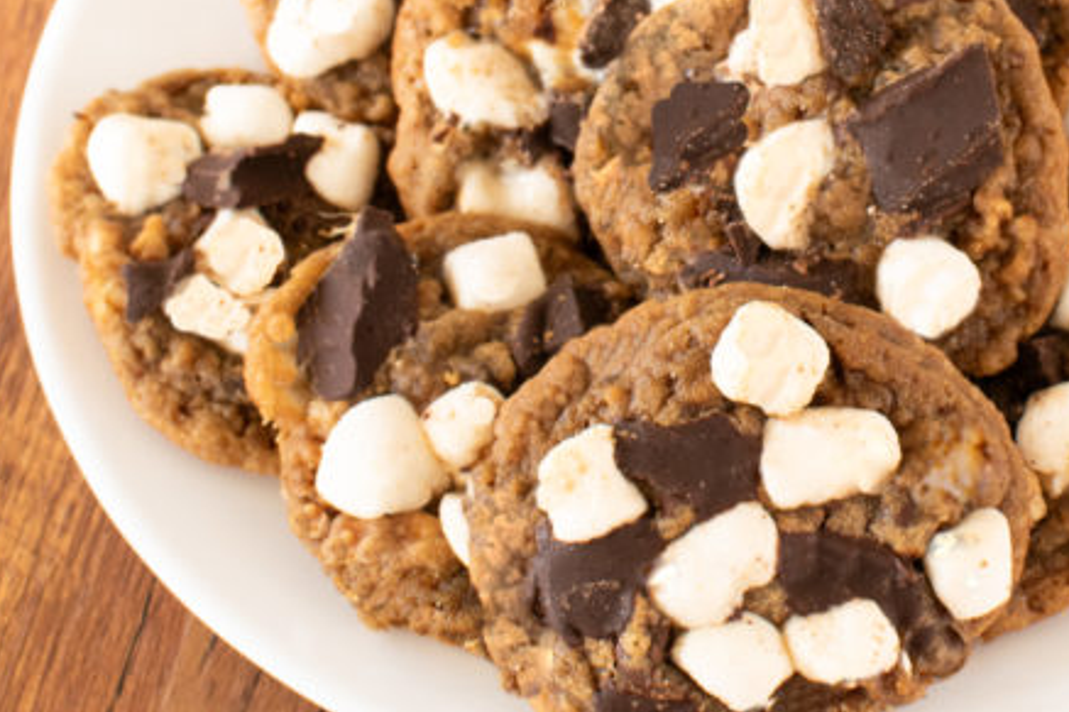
The chocolate chunk at column 358, row 309 lies at a distance from the cookie at column 742, row 527 of about 7.3 cm.
Edge to edge, the chocolate chunk at column 358, row 309 spans 1.7 cm.
The length of the chocolate chunk at column 358, row 309 is about 2.9 cm.
